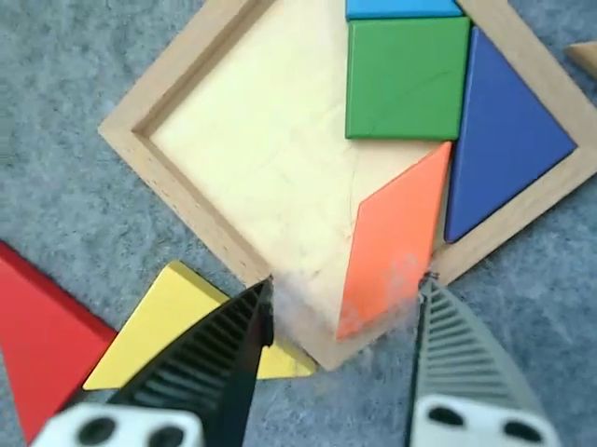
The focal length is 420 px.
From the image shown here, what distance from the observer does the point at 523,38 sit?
0.117 metres

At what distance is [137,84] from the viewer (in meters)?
0.139

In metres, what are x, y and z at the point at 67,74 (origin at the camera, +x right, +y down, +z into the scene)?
(-0.082, -0.054, 0.151)

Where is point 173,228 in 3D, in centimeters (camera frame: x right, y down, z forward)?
(-4.7, 0.2, 15.9)

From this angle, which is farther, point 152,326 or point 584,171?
point 152,326

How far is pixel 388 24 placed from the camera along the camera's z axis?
121mm

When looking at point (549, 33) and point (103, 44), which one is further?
point (103, 44)

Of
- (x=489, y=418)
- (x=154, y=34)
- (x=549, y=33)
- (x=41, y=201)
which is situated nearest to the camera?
(x=489, y=418)

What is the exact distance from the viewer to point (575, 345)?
5.73 inches

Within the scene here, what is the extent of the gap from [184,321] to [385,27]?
121mm

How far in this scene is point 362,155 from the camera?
5.39 inches

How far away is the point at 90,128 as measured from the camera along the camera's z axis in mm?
155

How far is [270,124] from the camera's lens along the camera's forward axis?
0.457ft

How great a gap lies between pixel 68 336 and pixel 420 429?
146 millimetres

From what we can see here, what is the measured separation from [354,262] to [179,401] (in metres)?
0.075

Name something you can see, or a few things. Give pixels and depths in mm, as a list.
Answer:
- tray [168, 182]: 146 mm

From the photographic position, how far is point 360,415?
0.545ft

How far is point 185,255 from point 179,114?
0.053 metres
